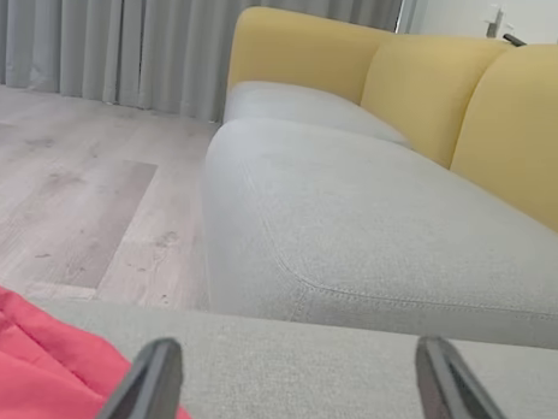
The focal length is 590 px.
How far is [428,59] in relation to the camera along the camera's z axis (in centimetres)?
205.7

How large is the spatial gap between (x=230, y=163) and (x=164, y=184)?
0.983 metres

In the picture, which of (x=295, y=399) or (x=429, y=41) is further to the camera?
(x=429, y=41)

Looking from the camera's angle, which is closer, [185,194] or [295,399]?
[295,399]

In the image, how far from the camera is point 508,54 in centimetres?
160.3

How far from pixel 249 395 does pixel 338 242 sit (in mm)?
404

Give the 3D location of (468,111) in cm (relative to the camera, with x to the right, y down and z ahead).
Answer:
(53.1, -27.0, 169.4)

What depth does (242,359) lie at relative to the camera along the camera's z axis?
0.353 metres

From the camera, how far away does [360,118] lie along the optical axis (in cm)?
217.1

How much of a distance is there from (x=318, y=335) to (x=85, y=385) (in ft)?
0.667

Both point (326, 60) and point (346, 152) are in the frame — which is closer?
point (346, 152)

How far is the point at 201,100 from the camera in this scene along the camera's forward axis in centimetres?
376.1

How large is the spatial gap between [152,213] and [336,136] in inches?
27.06

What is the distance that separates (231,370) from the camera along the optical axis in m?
0.337

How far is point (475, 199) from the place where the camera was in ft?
3.414

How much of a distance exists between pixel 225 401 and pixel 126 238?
131.3cm

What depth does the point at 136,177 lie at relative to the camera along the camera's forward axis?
2173mm

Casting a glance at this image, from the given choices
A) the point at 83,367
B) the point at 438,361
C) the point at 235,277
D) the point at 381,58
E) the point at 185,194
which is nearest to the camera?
the point at 438,361

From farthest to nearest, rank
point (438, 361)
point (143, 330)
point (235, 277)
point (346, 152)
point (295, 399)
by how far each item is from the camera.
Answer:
point (346, 152)
point (235, 277)
point (143, 330)
point (295, 399)
point (438, 361)

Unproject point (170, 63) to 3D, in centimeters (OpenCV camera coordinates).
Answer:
(-64.4, -85.3, 369.0)

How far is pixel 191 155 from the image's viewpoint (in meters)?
2.718

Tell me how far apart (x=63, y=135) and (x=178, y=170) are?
0.591 m

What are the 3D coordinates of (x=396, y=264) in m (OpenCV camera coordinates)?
(0.134, 0.063, 0.667)
